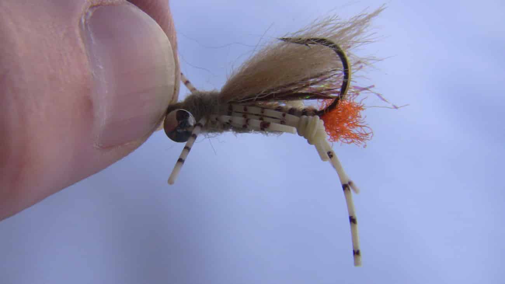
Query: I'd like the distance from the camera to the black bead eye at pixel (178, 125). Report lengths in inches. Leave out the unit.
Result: 1.6
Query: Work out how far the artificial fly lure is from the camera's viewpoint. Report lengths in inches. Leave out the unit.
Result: 1.7
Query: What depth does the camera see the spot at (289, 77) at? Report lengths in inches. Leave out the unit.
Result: 1.6
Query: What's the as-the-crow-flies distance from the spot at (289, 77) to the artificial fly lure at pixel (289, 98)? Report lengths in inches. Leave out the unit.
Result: 0.1
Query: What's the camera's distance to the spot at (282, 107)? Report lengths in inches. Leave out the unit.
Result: 1.7
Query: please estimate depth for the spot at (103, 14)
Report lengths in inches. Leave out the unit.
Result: 1.3
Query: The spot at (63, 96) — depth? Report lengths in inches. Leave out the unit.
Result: 1.1
